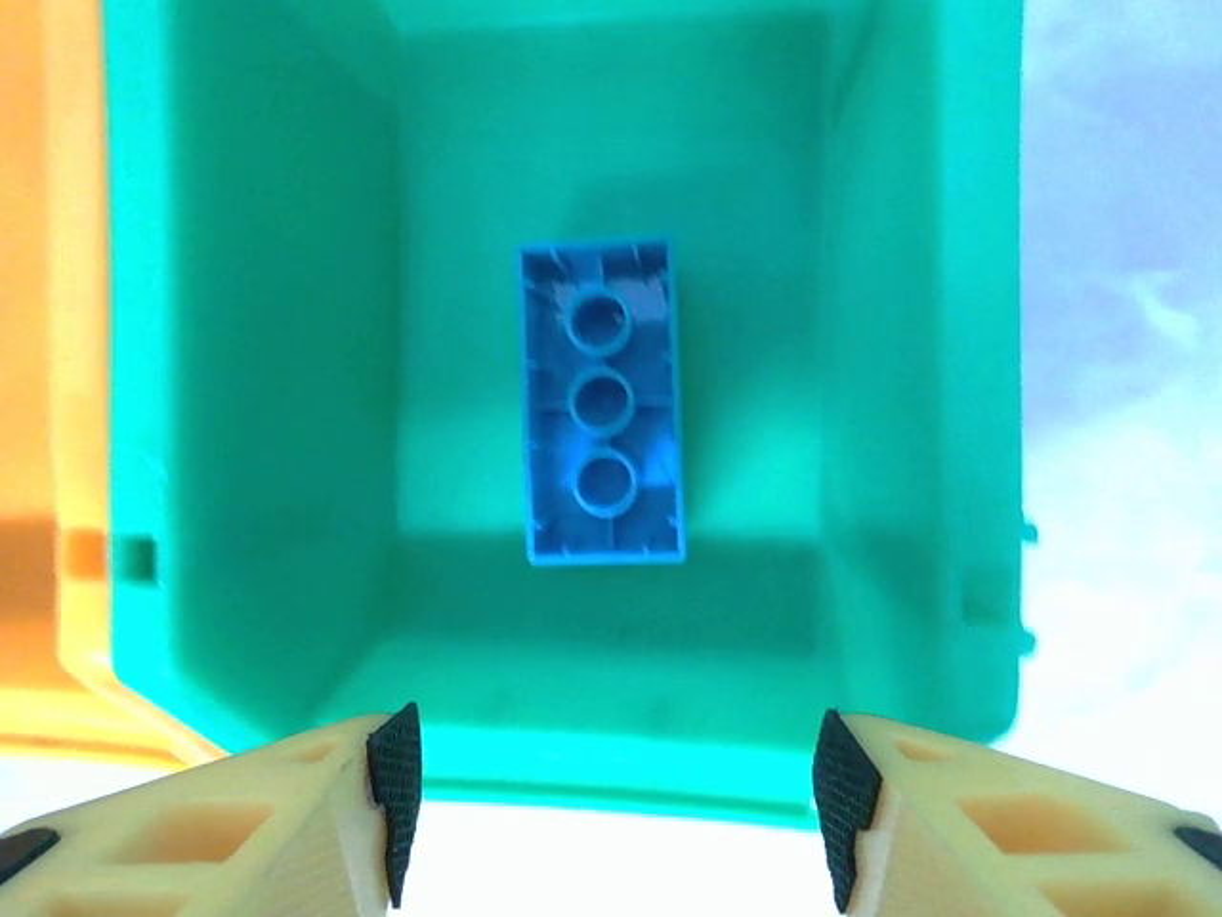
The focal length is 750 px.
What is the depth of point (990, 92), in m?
0.089
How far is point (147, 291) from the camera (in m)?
0.102
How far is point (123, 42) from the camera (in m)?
0.102
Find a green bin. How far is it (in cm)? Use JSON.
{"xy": [337, 170], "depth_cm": 14.7}
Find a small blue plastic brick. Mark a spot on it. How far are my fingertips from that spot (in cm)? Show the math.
Where the fingertips would meet: at (616, 750), depth ≈ 9.3 cm
Small blue plastic brick: at (604, 472), depth ≈ 15.2 cm
Forward = object depth − fingertip depth = 15.2 − 9.3 = 5.9 cm
Right of the fingertips ≈ -0.2 cm
Down from the fingertips ≈ -3.4 cm
Straight-line distance = √(forward² + right² + down²) = √(5.9² + (-0.2)² + (-3.4)²) = 6.8 cm
